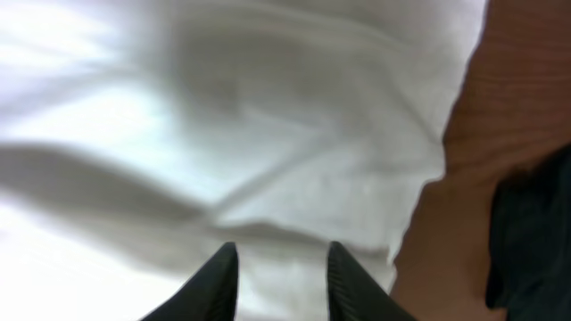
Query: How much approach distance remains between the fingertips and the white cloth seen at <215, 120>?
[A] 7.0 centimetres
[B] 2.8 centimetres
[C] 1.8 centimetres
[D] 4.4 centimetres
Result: A
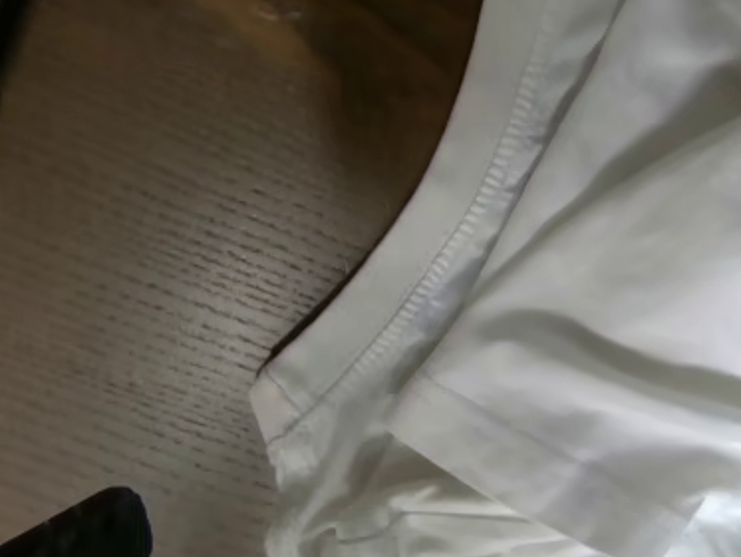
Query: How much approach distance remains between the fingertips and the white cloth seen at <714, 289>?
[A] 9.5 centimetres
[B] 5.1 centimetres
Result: A
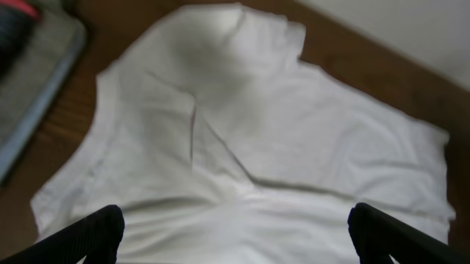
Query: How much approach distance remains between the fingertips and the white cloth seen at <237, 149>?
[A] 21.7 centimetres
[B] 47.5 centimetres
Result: A
